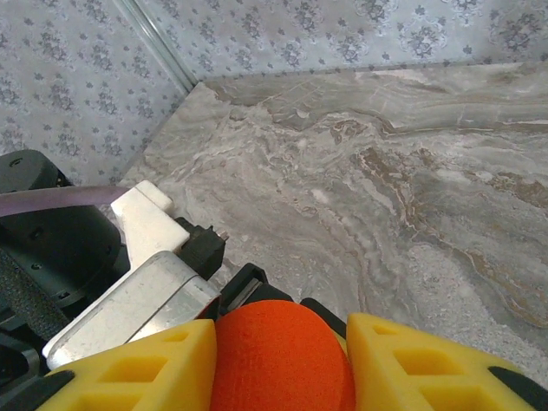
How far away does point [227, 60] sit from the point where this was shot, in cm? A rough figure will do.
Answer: The camera is 72 cm from point [227, 60].
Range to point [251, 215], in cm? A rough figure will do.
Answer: 47 cm.
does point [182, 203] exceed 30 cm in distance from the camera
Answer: Yes
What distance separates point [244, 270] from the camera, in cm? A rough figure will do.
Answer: 17 cm.
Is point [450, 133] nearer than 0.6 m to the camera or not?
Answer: Yes
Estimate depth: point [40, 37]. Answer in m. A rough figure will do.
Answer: It's 0.59 m away.
